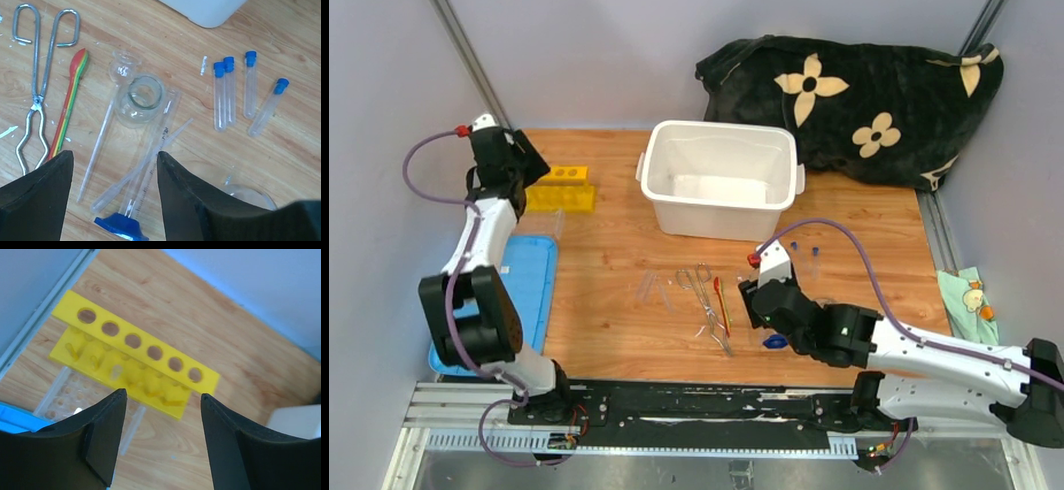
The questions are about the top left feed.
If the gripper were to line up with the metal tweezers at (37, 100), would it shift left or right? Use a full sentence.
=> To center on the metal tweezers at (37, 100), the arm must translate left.
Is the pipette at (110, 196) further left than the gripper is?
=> yes
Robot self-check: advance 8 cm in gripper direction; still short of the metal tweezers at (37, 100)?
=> yes
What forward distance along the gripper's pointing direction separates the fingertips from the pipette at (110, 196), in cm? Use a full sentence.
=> The approach-axis offset between the TCP and the pipette at (110, 196) is 4.1 cm.
